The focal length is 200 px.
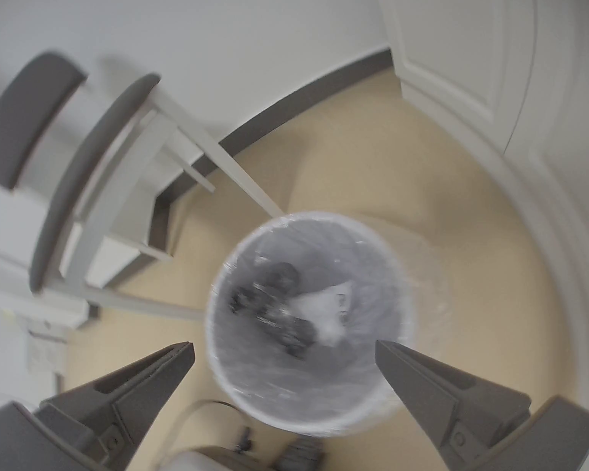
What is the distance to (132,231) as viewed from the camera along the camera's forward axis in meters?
0.602

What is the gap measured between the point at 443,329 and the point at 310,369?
0.269 metres

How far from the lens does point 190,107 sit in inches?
22.72

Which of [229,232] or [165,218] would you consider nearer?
[229,232]

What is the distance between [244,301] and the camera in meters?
0.241

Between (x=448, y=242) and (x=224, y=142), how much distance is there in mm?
799

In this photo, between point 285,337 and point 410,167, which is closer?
point 285,337

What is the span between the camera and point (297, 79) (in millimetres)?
610

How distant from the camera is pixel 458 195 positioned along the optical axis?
0.377 meters

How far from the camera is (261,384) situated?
18.3 cm

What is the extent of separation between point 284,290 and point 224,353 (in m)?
0.110

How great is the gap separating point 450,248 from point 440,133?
0.335 m

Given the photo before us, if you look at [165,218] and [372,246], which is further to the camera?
[165,218]

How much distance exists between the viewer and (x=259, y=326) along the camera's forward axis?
0.840 feet

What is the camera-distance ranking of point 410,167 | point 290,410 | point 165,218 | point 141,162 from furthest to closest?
1. point 165,218
2. point 410,167
3. point 141,162
4. point 290,410

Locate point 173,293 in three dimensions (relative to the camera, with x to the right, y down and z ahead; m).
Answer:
(-0.434, 0.205, 0.619)

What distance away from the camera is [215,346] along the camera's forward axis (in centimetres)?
20.5

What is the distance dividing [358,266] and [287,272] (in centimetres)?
8.6

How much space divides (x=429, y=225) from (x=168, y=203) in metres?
1.035

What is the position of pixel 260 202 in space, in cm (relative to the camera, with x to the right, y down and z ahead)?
(-8.3, -7.9, 47.2)

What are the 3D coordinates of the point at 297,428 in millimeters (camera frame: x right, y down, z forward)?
(6, 172, 131)

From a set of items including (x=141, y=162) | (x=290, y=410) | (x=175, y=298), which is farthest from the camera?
(x=175, y=298)

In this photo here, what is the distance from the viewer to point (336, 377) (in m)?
0.195
